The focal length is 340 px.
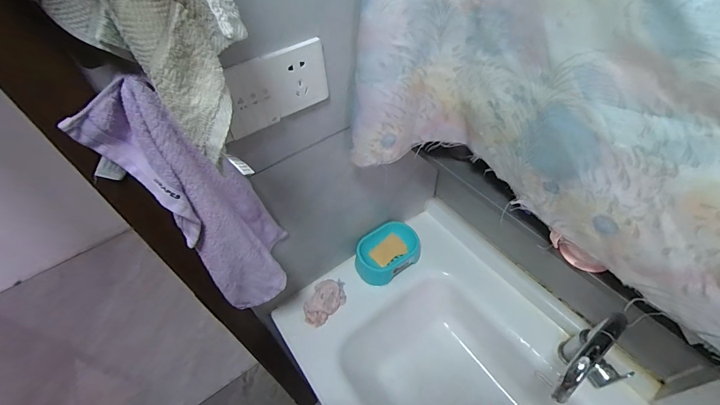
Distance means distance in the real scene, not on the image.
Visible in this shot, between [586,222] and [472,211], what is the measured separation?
45.7 cm

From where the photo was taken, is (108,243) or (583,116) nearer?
(583,116)

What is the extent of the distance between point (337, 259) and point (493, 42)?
570 millimetres

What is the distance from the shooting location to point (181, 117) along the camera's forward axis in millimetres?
284

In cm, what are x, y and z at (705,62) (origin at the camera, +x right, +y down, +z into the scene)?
(25.9, -10.5, 25.7)

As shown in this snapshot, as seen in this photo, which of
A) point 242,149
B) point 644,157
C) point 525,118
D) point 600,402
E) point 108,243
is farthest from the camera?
point 108,243

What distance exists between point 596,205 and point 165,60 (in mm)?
443

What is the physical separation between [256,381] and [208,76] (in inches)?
55.97

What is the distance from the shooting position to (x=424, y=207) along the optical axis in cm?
94.0

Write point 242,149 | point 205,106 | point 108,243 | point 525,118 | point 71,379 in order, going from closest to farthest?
point 205,106
point 525,118
point 242,149
point 71,379
point 108,243

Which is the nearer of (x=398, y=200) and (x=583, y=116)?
(x=583, y=116)

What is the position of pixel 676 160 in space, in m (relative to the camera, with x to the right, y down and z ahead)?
(0.284, -0.038, 0.308)

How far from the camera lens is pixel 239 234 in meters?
0.482

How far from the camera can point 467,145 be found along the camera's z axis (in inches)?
21.72

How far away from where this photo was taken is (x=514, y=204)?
0.500 meters

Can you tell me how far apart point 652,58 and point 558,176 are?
0.155 meters

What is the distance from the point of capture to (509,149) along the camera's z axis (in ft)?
1.545

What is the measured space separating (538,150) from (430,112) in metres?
0.173

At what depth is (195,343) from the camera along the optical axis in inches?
57.43

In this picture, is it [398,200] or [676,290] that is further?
[398,200]

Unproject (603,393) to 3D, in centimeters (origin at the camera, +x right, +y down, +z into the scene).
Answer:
(47.8, 37.6, 67.3)

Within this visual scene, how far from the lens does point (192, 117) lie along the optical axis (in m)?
0.286

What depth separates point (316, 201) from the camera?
661 mm
